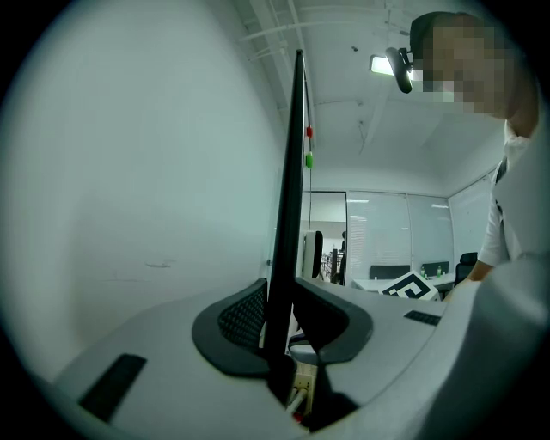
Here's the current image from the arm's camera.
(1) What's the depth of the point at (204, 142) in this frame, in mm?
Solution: Approx. 638 mm.
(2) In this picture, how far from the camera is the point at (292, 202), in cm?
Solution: Approx. 9.9 cm.
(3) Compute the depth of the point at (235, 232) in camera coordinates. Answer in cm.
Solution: Approx. 94.3 cm.
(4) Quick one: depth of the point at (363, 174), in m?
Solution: Approx. 2.163 m.
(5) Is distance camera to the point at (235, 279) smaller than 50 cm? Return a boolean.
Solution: False
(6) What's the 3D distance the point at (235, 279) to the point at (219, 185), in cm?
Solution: Approx. 70.8 cm.
